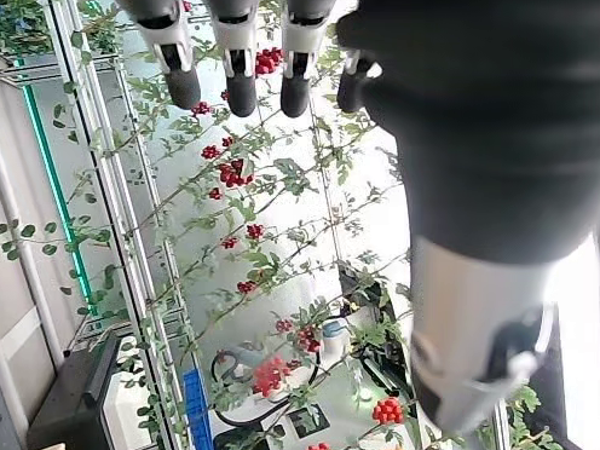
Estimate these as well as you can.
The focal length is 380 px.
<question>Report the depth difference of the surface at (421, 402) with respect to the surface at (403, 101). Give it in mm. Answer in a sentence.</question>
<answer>Behind the surface at (403, 101), at a greater camera distance, sits the surface at (421, 402), by 27 millimetres.</answer>
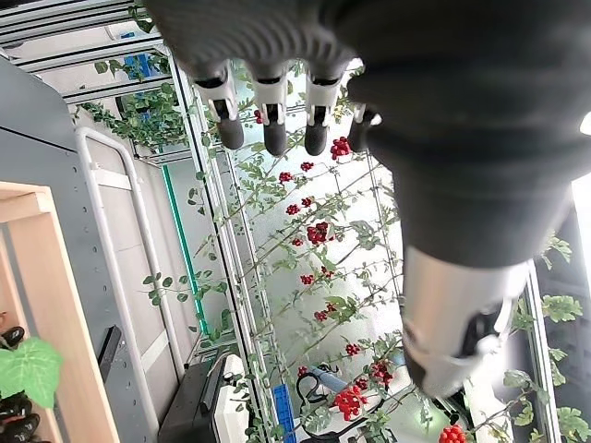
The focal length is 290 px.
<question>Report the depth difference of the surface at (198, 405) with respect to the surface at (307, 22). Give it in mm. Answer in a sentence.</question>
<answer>Behind the surface at (307, 22), at a greater camera distance, sits the surface at (198, 405), by 1387 millimetres.</answer>
